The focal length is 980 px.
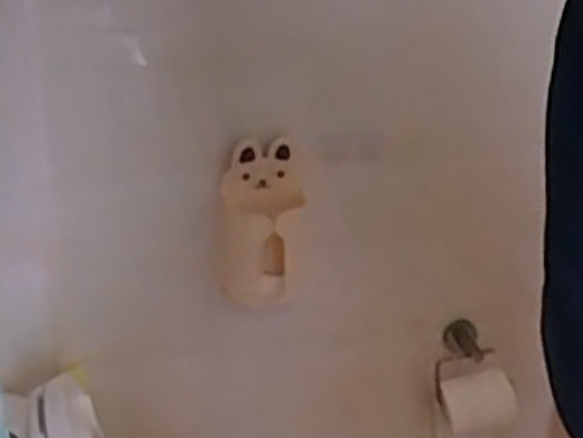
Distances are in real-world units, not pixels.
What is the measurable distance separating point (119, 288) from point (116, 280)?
1.9cm

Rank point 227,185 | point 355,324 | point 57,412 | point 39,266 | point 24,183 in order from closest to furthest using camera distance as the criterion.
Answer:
point 57,412 < point 24,183 < point 39,266 < point 227,185 < point 355,324

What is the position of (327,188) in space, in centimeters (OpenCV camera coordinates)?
(5.5, -4.6, 149.3)

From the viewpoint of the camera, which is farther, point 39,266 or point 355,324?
point 355,324

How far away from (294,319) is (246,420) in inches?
7.69

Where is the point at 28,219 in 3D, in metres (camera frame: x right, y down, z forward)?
(-0.324, 0.001, 1.202)

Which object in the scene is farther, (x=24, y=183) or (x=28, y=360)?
(x=28, y=360)

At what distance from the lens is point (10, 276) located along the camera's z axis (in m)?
1.234

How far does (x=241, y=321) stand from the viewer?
155.3 cm

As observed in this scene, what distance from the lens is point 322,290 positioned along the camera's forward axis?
1605mm

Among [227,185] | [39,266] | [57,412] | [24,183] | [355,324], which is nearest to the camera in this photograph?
[57,412]

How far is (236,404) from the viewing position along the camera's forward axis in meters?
1.628

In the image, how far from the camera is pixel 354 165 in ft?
4.867

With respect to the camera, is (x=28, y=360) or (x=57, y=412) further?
(x=28, y=360)

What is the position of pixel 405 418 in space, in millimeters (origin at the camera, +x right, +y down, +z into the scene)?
(207, 362, 1792)

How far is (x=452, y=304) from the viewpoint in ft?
5.649

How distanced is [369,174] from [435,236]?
0.513 feet

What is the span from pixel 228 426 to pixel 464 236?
500 mm

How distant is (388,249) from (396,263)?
3.7 centimetres

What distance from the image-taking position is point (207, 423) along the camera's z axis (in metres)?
1.606

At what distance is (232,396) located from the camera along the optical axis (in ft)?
5.307

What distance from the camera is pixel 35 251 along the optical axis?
126.2 centimetres

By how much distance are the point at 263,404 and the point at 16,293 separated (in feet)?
1.774
